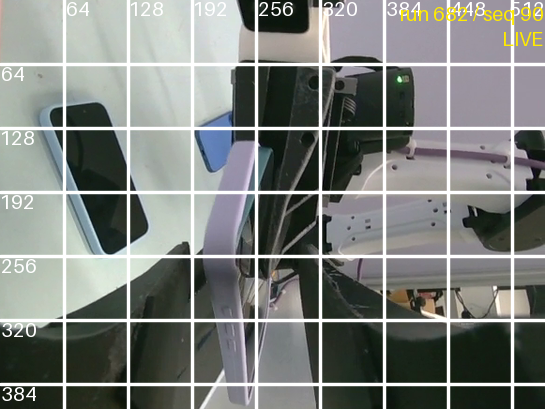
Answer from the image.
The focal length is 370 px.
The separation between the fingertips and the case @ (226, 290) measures 0.018 m.
